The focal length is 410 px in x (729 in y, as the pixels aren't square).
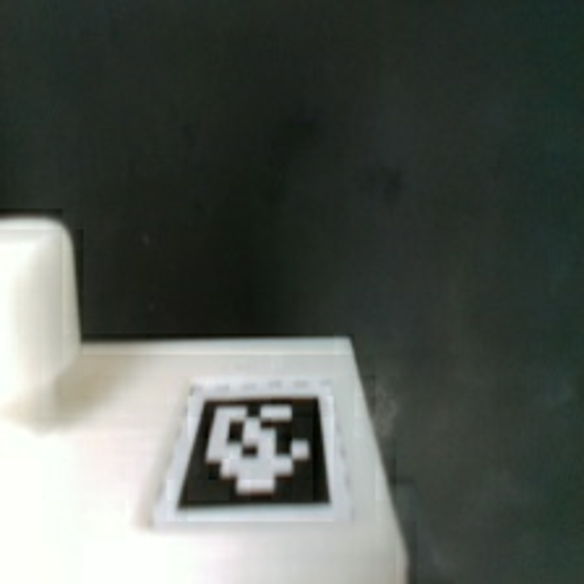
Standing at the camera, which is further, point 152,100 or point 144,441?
point 152,100

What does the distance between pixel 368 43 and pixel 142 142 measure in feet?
0.22

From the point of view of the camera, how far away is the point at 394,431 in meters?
0.14

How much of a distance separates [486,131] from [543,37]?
21 millimetres

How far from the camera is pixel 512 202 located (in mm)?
128

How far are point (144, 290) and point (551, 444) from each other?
14.1cm

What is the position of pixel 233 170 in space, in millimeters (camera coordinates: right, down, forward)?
(-19, -20, 123)

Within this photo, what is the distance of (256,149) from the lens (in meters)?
0.12

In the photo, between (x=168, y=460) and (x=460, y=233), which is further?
(x=460, y=233)

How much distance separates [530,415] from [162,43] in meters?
0.14

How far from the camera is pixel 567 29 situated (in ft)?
0.39

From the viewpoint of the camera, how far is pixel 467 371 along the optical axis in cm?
13.8

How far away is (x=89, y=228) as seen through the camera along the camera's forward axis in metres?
0.13

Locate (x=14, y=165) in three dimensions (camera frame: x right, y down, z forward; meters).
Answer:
(-0.083, -0.020, 0.122)

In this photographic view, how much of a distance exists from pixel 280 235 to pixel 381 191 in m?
0.03

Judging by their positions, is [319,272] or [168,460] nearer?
[168,460]

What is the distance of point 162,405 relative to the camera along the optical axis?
9.3 centimetres

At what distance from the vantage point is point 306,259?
5.09 inches

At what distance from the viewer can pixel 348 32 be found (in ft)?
0.38

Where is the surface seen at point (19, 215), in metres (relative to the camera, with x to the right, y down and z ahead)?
(-0.083, -0.012, 0.124)

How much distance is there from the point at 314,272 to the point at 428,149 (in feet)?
0.13
